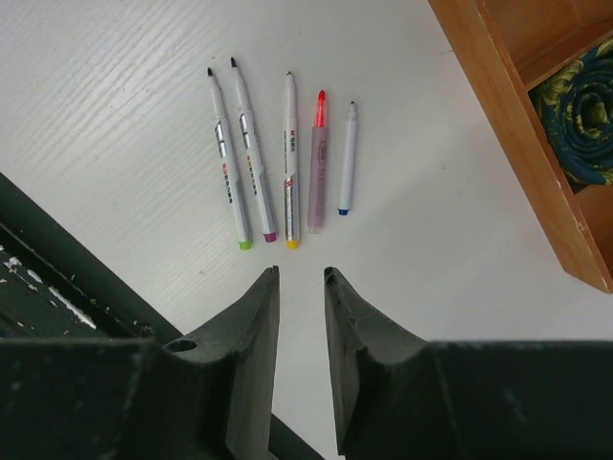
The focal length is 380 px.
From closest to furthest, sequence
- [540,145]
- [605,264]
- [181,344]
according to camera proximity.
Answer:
[181,344] < [540,145] < [605,264]

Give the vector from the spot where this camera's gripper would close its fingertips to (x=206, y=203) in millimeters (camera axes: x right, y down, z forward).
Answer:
(-75, -38, 137)

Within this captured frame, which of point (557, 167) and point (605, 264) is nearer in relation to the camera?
point (557, 167)

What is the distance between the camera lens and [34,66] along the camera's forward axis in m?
0.252

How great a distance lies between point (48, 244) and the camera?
292 millimetres

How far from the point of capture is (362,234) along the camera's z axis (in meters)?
0.302

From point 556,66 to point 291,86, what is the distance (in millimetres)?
170

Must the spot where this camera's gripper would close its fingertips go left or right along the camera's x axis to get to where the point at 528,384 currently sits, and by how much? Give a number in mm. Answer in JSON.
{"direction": "right", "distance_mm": 21}

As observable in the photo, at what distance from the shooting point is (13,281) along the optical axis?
0.954 feet

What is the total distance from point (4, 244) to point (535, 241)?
0.429 meters

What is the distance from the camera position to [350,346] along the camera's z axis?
7.6 centimetres

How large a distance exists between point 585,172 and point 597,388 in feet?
0.874

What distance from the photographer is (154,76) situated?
25.9 centimetres

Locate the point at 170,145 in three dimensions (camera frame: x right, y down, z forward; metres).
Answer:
(-0.100, -0.063, 0.272)

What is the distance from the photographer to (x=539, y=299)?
1.086 feet

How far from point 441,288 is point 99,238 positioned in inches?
11.11

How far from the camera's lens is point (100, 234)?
28.7 cm

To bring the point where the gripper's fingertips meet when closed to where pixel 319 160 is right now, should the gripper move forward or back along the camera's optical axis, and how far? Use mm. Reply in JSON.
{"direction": "forward", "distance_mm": 126}

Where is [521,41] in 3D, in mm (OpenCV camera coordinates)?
(156, -137, 267)

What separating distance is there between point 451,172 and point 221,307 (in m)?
0.216

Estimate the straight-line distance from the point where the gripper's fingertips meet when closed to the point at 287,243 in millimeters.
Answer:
144

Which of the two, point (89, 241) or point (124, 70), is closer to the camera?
point (124, 70)

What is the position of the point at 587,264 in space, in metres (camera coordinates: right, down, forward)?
(0.214, 0.025, 0.282)

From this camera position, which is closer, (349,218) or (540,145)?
(540,145)

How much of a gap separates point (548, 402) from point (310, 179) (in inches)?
10.13

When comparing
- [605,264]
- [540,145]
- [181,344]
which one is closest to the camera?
[181,344]

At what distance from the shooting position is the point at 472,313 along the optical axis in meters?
0.330
